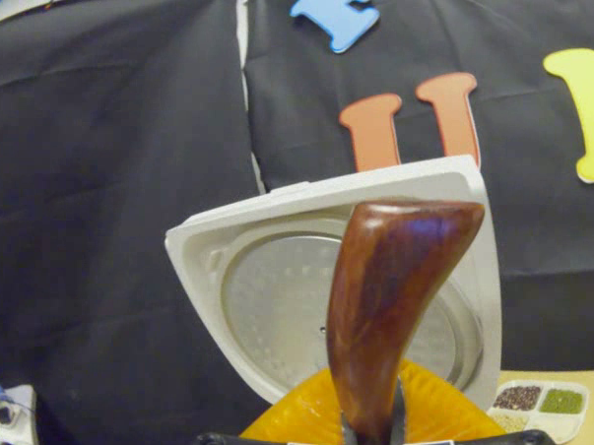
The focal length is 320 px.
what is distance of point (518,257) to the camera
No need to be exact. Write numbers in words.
Four hundred sixty millimetres.
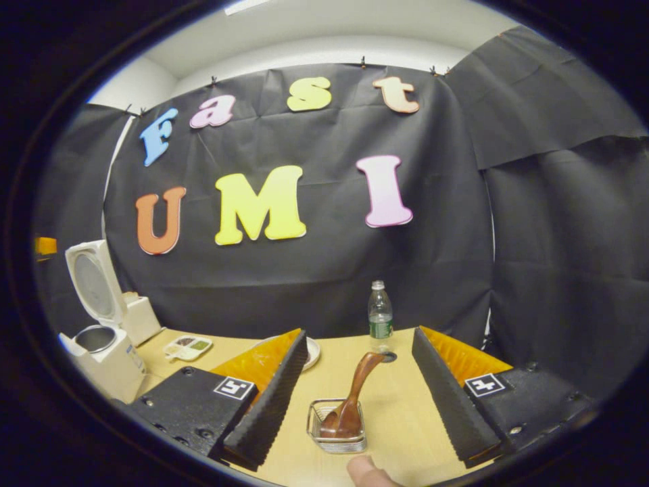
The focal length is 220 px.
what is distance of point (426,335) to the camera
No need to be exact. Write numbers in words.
One hundred nineteen millimetres.
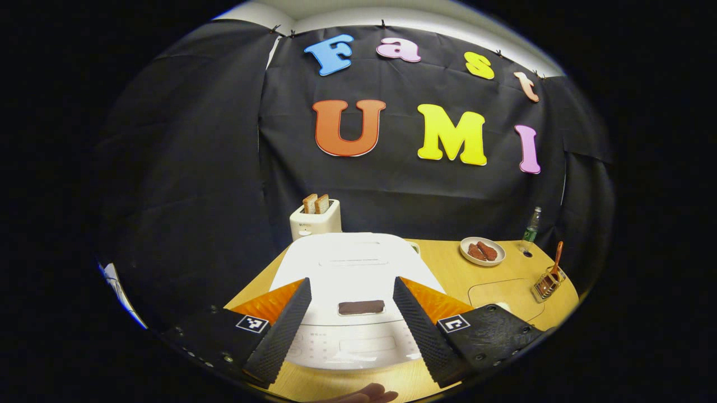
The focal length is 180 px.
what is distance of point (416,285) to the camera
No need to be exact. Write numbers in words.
One hundred thirty-one millimetres.
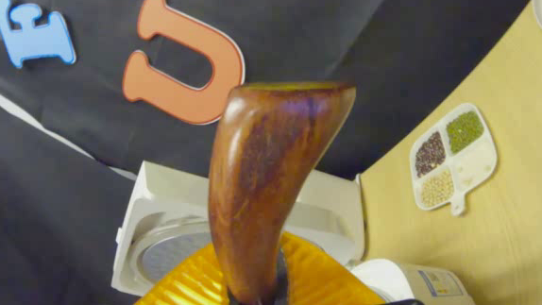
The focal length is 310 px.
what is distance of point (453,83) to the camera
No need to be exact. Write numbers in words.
Five hundred thirty-five millimetres.
